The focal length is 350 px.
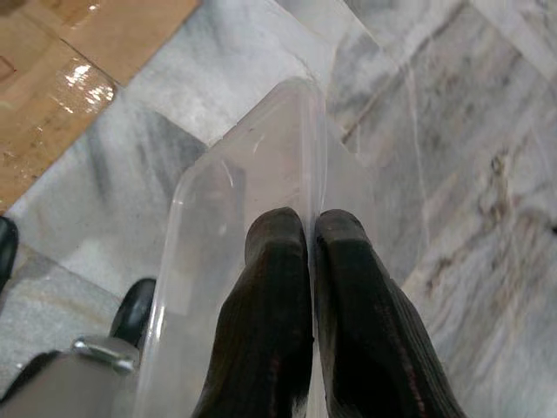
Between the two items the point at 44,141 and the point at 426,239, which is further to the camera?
the point at 426,239

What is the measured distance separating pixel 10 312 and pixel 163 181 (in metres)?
0.328

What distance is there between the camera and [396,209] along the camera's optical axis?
0.766 m

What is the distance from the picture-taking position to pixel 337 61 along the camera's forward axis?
0.732m

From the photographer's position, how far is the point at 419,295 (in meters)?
0.785

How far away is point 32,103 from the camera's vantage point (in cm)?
59.4

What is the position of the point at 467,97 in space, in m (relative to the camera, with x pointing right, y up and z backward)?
(0.450, 0.258, -0.827)

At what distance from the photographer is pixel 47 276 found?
596 millimetres

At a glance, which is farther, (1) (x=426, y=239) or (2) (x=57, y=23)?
(1) (x=426, y=239)

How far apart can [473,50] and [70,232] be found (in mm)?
957

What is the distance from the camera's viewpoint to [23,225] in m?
0.591

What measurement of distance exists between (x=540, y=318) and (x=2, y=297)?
1158mm

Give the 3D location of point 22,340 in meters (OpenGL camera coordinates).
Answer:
(-0.427, -0.224, -0.583)

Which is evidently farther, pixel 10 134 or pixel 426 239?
pixel 426 239

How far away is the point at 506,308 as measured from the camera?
2.782ft

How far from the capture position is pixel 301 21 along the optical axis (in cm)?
71.4

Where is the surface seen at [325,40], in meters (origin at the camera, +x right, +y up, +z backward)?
(0.099, 0.344, -0.727)

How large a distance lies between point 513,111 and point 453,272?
0.426 metres

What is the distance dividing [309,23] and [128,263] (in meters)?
0.591

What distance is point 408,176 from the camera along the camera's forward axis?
2.547 ft

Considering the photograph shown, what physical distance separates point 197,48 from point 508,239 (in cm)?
83.2
